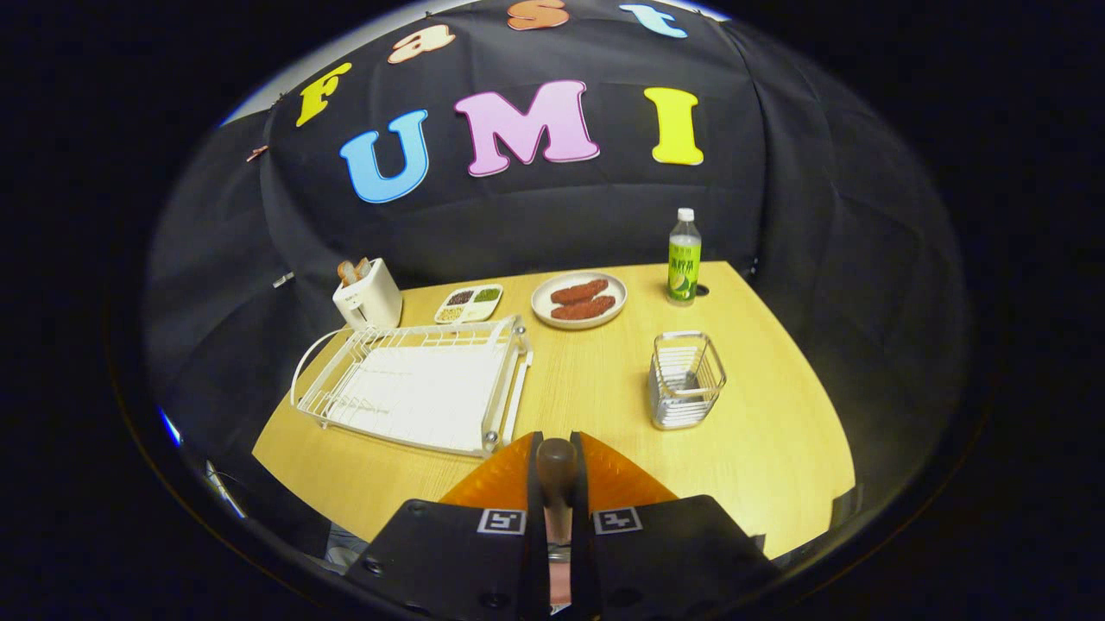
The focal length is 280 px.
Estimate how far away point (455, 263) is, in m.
0.802
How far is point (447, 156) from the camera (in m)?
0.586
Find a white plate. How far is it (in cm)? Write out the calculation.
Pixel: (573, 279)
Endpoints: (531, 300), (625, 300)
Span in the image = 625 - 531 = 94 px
Physical span ≈ 19.7 cm
Distance from the camera = focal length · physical span / span in the image = 280 · 19.7 / 94 = 58.7 cm
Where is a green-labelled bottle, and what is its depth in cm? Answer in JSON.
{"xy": [685, 240], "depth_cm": 44.9}
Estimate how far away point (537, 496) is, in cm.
7.8
